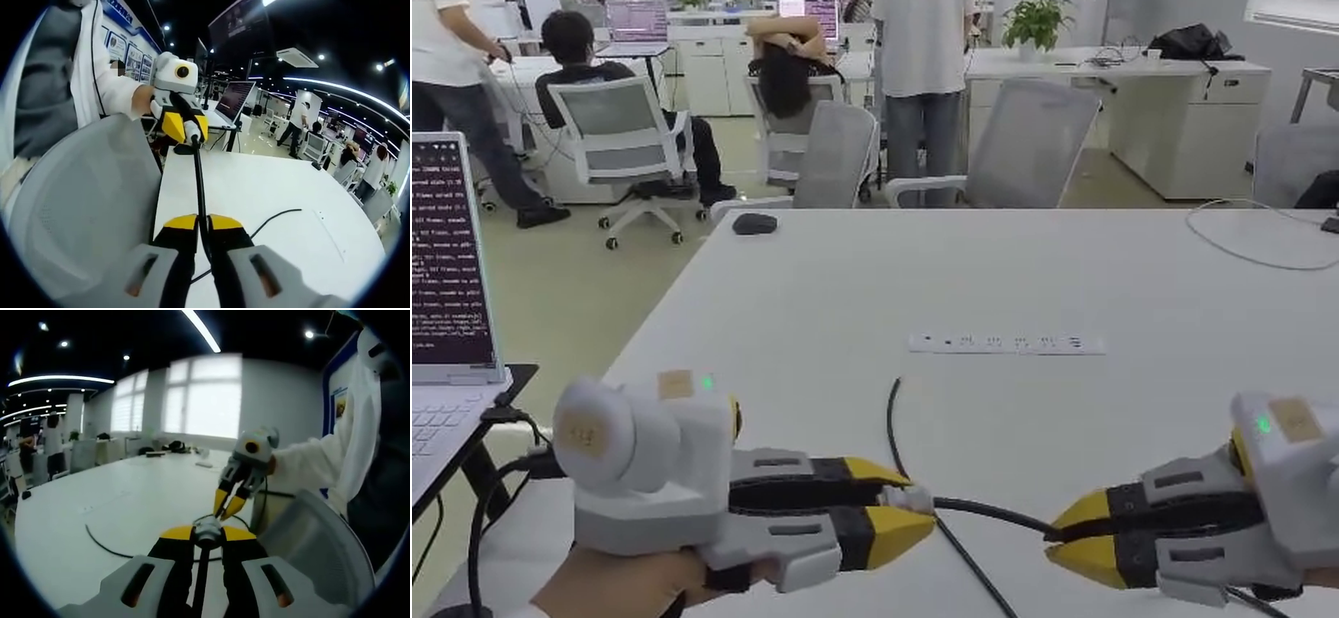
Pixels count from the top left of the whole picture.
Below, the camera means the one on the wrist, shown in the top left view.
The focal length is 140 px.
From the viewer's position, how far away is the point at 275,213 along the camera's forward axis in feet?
1.211

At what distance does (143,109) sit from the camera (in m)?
0.269

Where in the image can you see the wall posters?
(122,47)

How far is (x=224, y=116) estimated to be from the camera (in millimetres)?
707

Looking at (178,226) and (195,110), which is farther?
(195,110)

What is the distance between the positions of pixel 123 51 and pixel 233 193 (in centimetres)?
275.7

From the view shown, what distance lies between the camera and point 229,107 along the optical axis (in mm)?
700

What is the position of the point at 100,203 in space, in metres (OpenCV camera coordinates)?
(-0.193, 0.088, 0.183)

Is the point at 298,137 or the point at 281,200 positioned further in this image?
the point at 298,137

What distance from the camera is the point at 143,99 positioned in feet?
0.836

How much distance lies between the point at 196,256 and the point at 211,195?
0.206m

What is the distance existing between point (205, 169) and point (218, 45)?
0.791m

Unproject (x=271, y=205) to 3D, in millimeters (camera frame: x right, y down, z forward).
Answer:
(232, 172, 404)

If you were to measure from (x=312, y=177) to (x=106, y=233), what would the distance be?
967mm

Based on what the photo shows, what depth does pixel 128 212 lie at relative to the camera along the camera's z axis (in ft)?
0.817

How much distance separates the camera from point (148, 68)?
2920mm

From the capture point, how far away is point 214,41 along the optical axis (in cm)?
68.2
